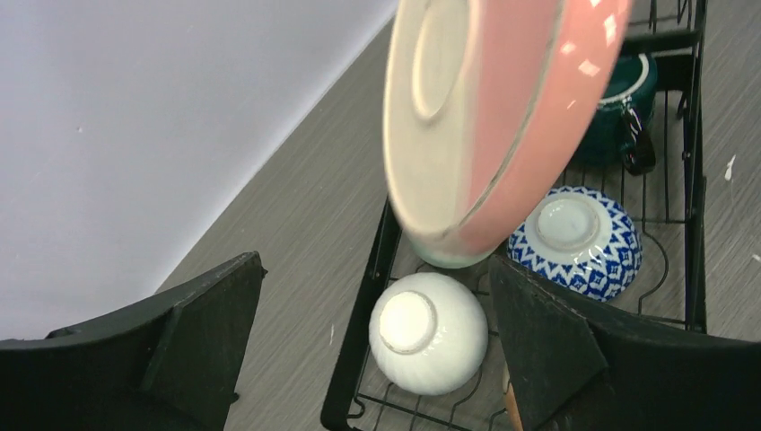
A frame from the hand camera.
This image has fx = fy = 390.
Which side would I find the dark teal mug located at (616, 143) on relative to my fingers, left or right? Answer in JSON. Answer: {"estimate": "right"}
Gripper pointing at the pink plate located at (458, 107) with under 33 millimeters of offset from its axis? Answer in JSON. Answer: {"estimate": false}
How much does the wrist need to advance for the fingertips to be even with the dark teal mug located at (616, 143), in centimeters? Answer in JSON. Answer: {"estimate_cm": 19.5}
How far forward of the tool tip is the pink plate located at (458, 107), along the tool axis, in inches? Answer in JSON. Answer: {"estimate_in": 2.8}
